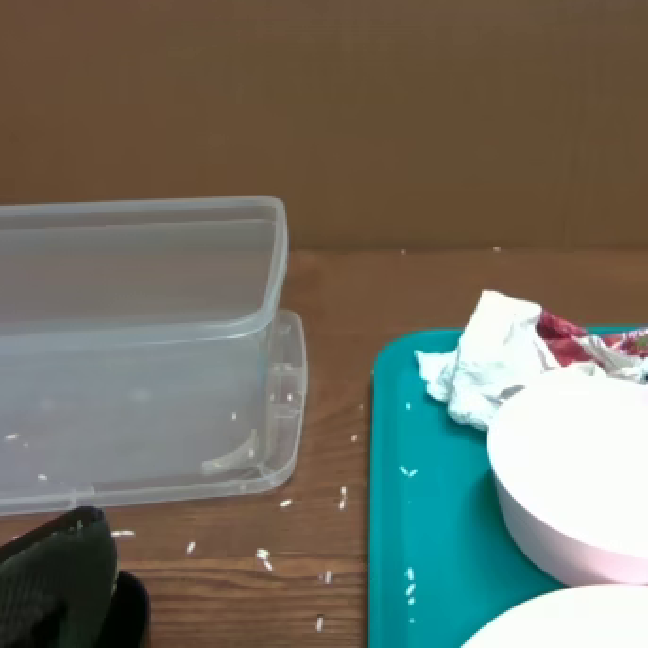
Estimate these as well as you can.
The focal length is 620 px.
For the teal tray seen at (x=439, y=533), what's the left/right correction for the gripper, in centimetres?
Right by 1.5 centimetres.

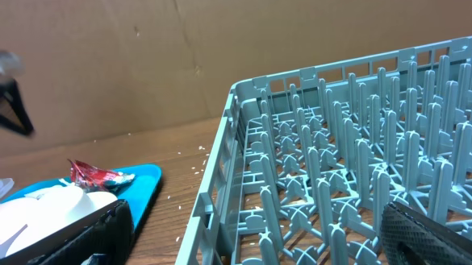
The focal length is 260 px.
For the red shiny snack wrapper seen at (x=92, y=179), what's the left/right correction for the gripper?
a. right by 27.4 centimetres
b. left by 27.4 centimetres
b.

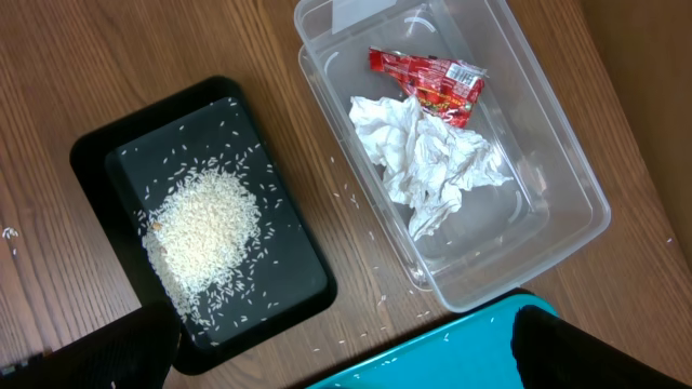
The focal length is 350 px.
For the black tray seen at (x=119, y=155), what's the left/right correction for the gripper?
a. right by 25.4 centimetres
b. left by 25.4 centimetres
b.

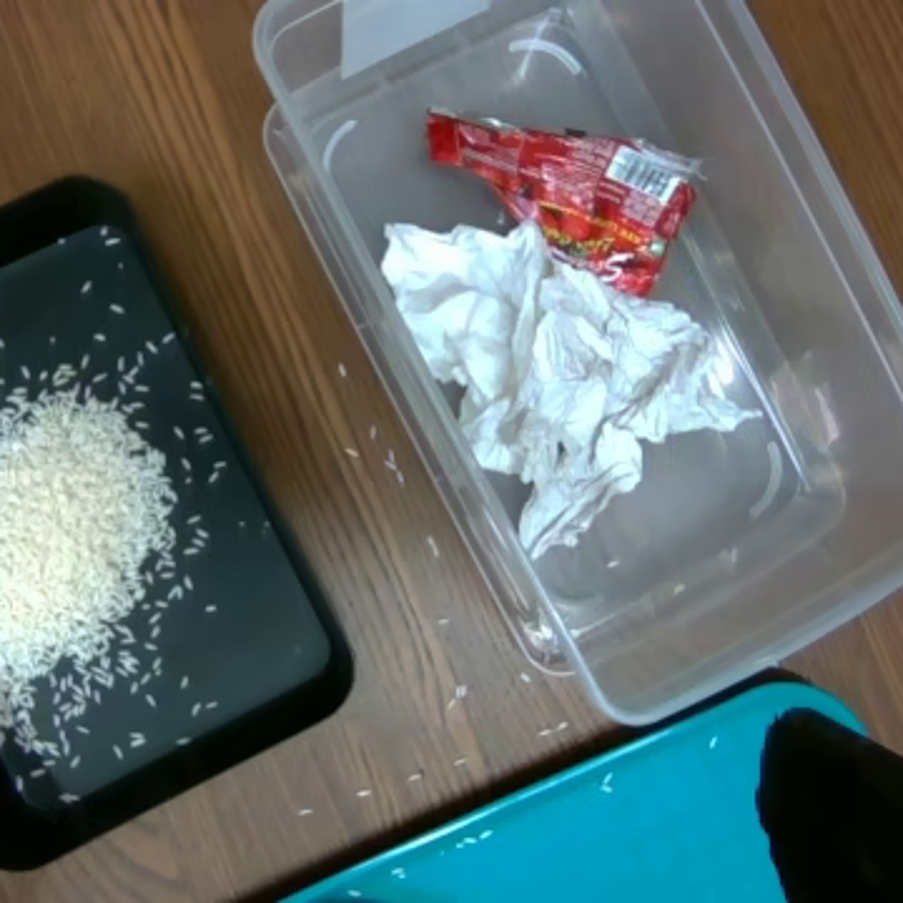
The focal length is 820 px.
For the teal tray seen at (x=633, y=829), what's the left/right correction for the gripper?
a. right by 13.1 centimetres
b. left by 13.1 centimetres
a.

